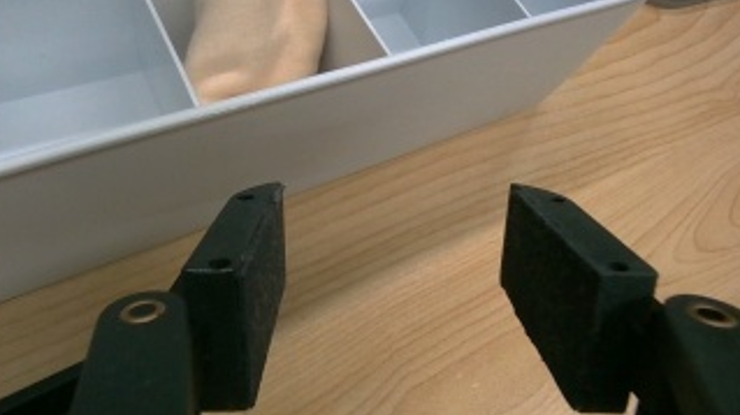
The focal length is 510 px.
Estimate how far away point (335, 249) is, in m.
0.18
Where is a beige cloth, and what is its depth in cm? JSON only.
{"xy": [260, 3], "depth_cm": 15.9}
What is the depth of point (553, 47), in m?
0.17
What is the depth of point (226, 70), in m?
0.16
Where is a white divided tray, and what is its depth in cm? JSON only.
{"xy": [49, 158], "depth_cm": 9.5}
